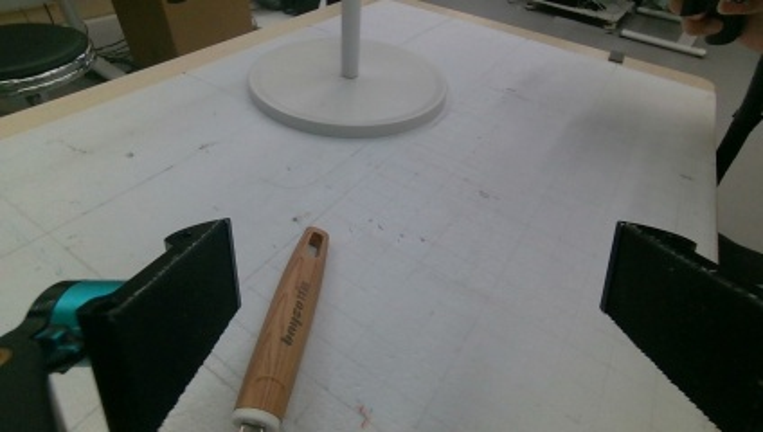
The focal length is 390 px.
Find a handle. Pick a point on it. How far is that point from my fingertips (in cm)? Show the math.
Where the fingertips would meet: pixel (415, 242), depth ≈ 11.4 cm
Handle: pixel (279, 348), depth ≈ 18.2 cm
Ahead = object depth - fingertip depth = 18.2 - 11.4 = 6.8 cm
Right of the fingertips ≈ -5.7 cm
Down from the fingertips ≈ 5.4 cm
Distance = sqrt(ahead^2 + right^2 + down^2) = sqrt(6.8^2 + (-5.7)^2 + 5.4^2) = 10.4 cm
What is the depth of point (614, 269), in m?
0.090
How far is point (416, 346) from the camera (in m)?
0.211
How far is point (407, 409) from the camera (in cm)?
18.7
